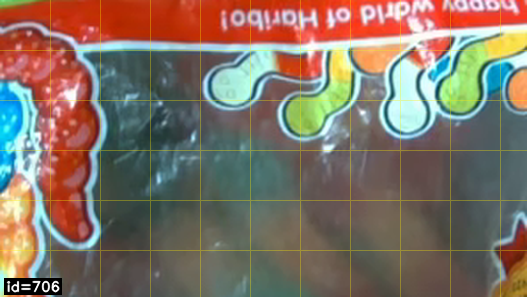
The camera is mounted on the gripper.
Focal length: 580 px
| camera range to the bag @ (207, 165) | 8 centimetres |
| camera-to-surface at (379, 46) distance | 9 centimetres |
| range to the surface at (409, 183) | 9 centimetres |
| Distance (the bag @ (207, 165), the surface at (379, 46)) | 3 centimetres |
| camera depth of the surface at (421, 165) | 9 centimetres |
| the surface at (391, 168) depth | 9 centimetres |
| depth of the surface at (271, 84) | 9 centimetres |
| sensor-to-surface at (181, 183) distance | 8 centimetres |
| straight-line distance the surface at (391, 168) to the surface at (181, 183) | 3 centimetres |
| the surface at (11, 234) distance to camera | 7 centimetres |
